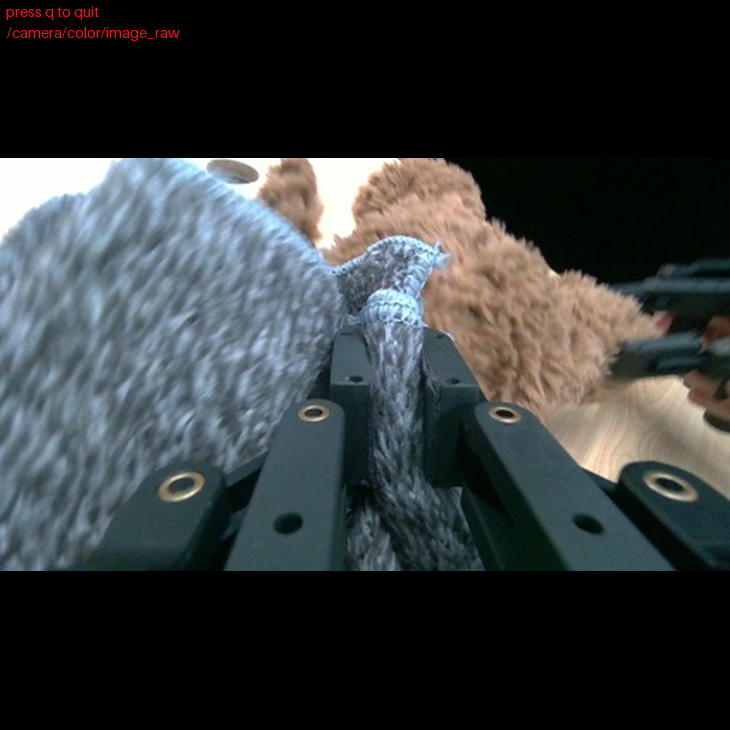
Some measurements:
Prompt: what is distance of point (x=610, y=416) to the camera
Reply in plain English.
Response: Point (x=610, y=416) is at a depth of 29.1cm.

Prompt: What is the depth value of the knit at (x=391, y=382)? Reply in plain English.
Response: The distance between the lens and the knit at (x=391, y=382) is 9.3cm.

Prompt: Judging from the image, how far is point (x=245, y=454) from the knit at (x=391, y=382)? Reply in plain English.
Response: Measured point to point, point (x=245, y=454) and the knit at (x=391, y=382) are 4.2cm apart.

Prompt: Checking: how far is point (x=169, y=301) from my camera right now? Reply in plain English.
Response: Looking through the camera, point (x=169, y=301) is about 9.5cm away.

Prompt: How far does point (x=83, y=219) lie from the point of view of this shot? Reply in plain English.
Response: Seen from the camera, point (x=83, y=219) lies at a depth of 9.1cm.

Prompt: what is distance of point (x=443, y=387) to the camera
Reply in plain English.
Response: The depth of point (x=443, y=387) is 8.2cm.

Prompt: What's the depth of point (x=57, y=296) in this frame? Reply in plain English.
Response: The depth at point (x=57, y=296) is 8.8cm.

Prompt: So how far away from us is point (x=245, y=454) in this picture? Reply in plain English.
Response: The distance from the camera to point (x=245, y=454) is 9.6cm.

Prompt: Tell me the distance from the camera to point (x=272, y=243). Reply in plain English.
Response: Seen from the camera, point (x=272, y=243) lies at a depth of 10.9cm.

